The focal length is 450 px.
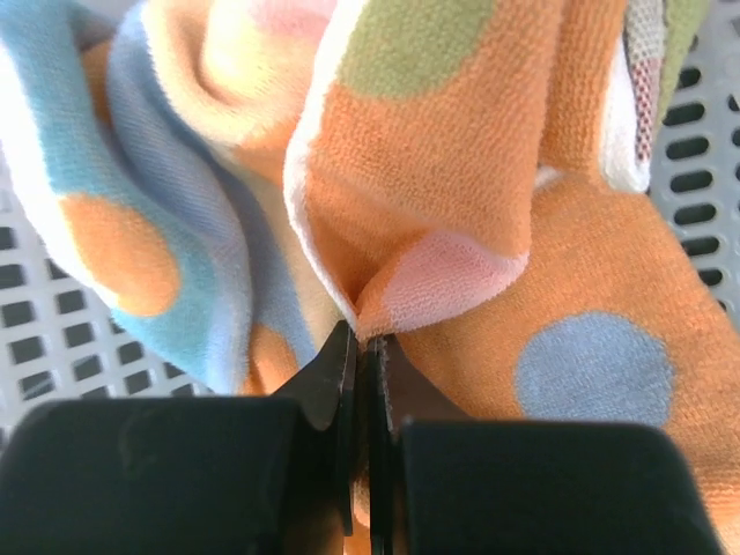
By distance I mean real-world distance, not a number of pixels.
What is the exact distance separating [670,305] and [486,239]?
5.5cm

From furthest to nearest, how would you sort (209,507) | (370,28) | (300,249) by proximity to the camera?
1. (300,249)
2. (370,28)
3. (209,507)

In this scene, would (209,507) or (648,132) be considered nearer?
(209,507)

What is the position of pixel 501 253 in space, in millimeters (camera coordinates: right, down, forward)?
(34, -6, 119)

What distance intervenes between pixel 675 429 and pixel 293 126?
0.434ft

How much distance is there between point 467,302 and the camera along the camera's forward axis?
123mm

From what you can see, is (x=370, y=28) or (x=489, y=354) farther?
(x=489, y=354)

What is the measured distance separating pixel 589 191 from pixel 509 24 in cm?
5.5

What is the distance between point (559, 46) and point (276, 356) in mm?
116

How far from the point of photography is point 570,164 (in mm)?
118

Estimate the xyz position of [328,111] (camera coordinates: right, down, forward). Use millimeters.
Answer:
(-10, -39, 106)

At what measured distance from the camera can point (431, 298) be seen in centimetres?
12.1

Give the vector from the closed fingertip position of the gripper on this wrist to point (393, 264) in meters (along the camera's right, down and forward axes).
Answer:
(0.009, -0.021, -0.025)

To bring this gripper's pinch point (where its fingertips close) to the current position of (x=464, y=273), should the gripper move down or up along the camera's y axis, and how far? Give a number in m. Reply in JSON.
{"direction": "up", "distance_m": 0.019}

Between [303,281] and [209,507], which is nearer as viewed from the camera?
[209,507]

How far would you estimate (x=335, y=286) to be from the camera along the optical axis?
0.417 ft

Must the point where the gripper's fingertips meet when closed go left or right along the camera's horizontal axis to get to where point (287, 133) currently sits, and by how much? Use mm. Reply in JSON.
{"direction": "left", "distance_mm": 20}

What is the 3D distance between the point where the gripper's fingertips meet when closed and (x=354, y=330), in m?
0.024

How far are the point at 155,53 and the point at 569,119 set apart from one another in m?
0.115

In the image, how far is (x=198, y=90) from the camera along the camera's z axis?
0.420 feet

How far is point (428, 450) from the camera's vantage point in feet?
0.106

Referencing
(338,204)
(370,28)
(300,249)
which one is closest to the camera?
(370,28)

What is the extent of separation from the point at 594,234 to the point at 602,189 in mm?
13

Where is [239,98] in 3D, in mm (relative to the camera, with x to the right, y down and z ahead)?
(-37, -50, 127)

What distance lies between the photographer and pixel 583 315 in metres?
0.130

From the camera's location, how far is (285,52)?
0.121 meters

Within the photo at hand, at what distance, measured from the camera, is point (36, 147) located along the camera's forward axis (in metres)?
0.122
